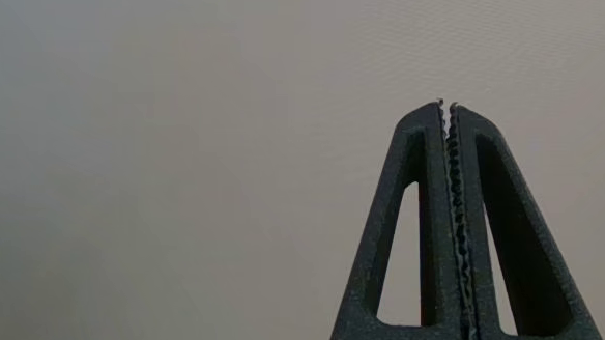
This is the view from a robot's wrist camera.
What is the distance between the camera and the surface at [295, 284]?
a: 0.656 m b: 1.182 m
a
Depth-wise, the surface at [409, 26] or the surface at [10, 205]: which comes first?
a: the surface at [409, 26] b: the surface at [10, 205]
a
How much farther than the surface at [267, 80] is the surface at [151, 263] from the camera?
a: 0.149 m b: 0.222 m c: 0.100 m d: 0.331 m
a
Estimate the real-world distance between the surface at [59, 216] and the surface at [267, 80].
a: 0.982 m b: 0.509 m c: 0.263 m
c
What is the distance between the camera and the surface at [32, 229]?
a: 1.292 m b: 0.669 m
b
